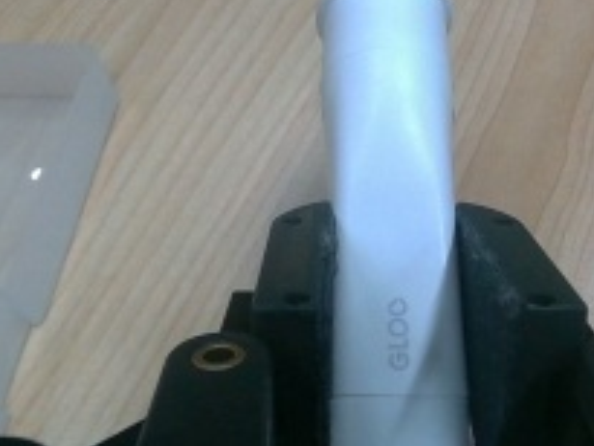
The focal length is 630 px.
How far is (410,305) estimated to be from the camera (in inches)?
3.50

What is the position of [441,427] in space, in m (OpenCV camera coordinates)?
(0.019, 0.027, 0.082)

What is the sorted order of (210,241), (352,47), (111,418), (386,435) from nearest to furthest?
1. (386,435)
2. (352,47)
3. (111,418)
4. (210,241)

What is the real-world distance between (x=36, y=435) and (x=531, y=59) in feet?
0.54

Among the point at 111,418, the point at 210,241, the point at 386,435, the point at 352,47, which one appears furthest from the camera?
the point at 210,241

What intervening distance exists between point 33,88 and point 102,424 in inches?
4.09

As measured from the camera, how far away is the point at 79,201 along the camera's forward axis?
0.17 metres

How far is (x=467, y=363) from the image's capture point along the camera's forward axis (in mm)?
87

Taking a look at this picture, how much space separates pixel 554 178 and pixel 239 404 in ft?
0.41

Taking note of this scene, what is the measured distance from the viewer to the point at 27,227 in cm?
15.7

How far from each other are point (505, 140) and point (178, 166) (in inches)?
3.53

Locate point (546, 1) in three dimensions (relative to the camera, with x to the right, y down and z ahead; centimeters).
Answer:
(7.7, -6.9, 19.2)

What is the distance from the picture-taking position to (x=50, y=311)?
0.519 feet

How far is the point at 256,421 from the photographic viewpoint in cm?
6.2

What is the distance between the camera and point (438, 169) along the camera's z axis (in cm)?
9.8

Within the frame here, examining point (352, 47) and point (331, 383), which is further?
point (352, 47)

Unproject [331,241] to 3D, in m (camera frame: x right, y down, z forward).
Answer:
(0.005, 0.003, 0.095)

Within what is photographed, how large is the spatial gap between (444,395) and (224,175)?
10.4 cm

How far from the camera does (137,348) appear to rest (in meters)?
0.15

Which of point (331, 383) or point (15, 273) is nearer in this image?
point (331, 383)

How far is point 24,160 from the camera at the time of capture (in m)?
0.18

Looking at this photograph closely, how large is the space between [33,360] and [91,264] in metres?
0.03

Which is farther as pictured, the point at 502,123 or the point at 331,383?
the point at 502,123
